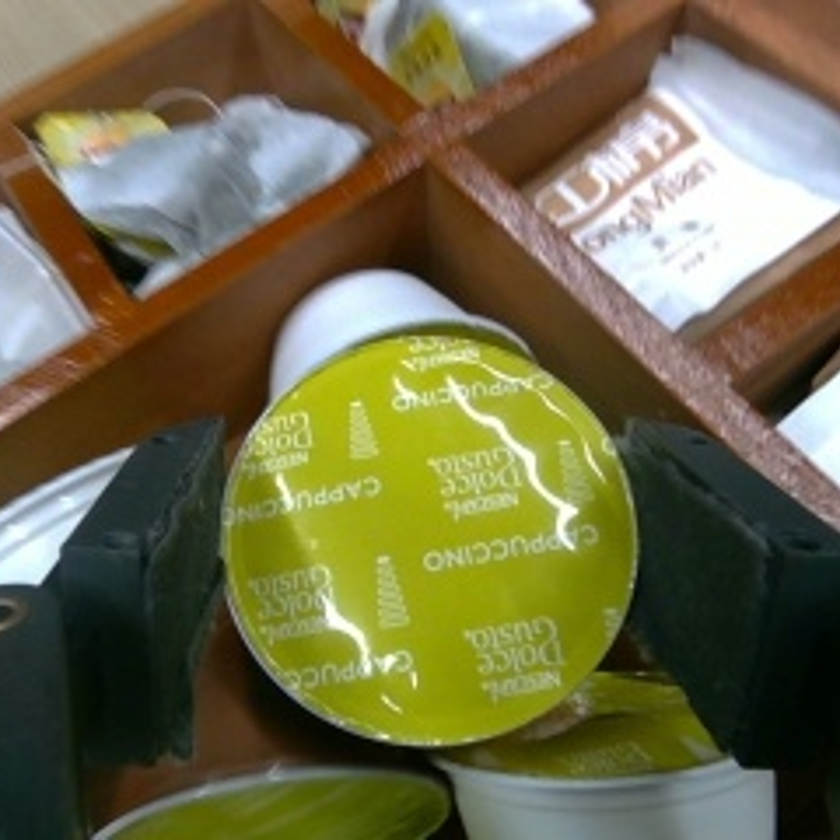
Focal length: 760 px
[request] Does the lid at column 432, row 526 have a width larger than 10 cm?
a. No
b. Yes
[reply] a
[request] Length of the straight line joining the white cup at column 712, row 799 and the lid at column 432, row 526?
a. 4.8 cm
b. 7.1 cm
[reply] a
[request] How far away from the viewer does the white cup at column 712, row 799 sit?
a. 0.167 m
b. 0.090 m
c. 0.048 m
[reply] b
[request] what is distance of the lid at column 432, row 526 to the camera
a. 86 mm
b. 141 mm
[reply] a
